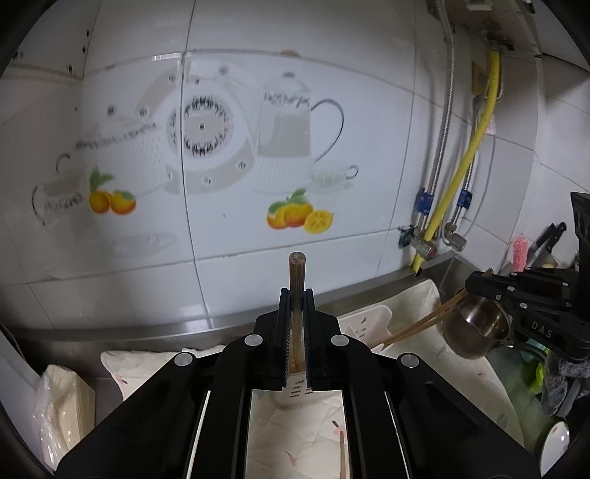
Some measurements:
Between the surface at (152, 387) and the surface at (313, 250), the one lying at greater depth is the surface at (313, 250).
Along the optical axis, the surface at (377, 230) is offset behind the surface at (333, 419) by 10.6 cm.
The estimated depth of the surface at (167, 318) from the camera is 29.5 cm.
Going straight from the surface at (333, 419) to the surface at (184, 207) covers 38.0 cm.
In camera coordinates, the surface at (163, 157) has a depth of 20.1 cm.
The z-distance from the camera to the surface at (184, 207) is 23.6 cm.
The actual distance between the surface at (313, 250) and the surface at (167, 318) is close to 25.5 cm.
The distance from the surface at (163, 157) to the surface at (152, 387) is 22.3 cm.
